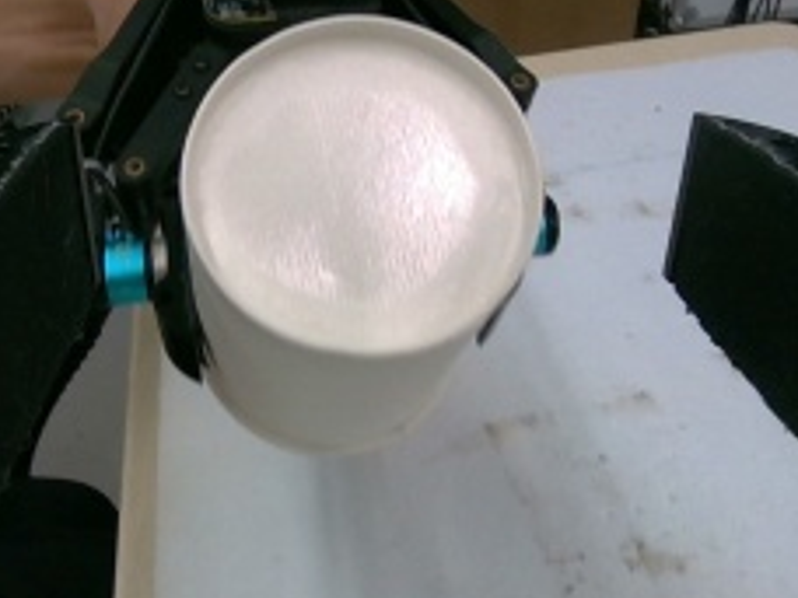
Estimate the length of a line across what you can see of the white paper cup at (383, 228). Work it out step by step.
Physical size: about 5.1 cm
Endpoints: (189, 254), (539, 208)
Size in pixels = sqrt((539 - 189)^2 + (254 - 208)^2) = 353 px
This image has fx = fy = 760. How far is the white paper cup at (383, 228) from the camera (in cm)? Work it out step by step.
Depth = focal length * physical size / size in pixels = 760 * 5.1 / 353 = 11.0 cm
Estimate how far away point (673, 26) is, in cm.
206.5
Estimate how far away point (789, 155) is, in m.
0.087
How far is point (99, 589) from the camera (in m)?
0.418
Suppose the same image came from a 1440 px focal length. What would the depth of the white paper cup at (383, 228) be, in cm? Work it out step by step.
Depth = focal length * physical size / size in pixels = 1440 * 5.1 / 353 = 20.8 cm
